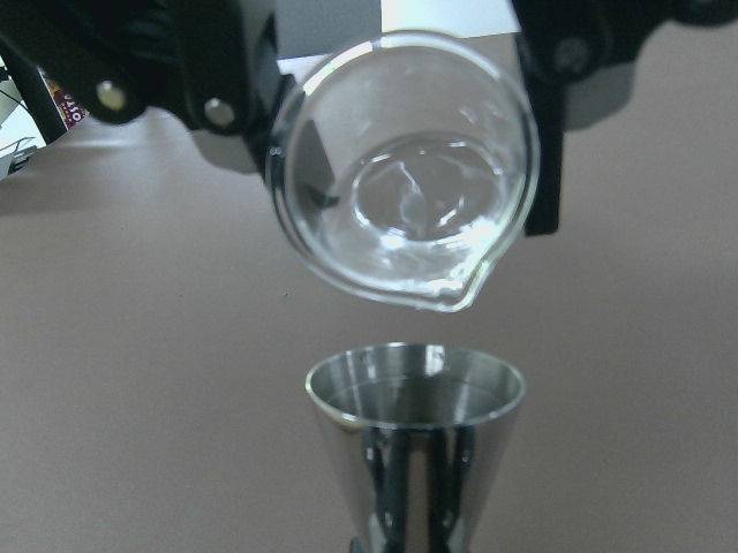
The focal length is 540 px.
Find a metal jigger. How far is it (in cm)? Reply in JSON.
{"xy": [411, 489], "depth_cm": 11.2}
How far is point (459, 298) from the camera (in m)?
0.117
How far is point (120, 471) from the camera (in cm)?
32.7
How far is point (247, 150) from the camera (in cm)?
11.3
